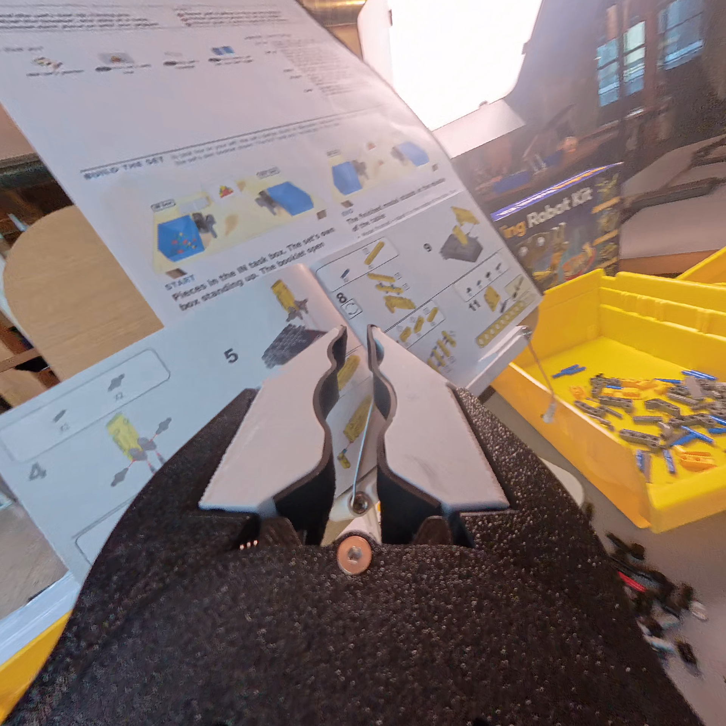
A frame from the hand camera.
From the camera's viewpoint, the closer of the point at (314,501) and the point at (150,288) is the point at (314,501).
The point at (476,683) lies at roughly four centimetres from the camera.
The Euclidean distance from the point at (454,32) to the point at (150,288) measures fifty-one centimetres.
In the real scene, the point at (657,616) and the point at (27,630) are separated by one hundred thirty-two centimetres, point to point.
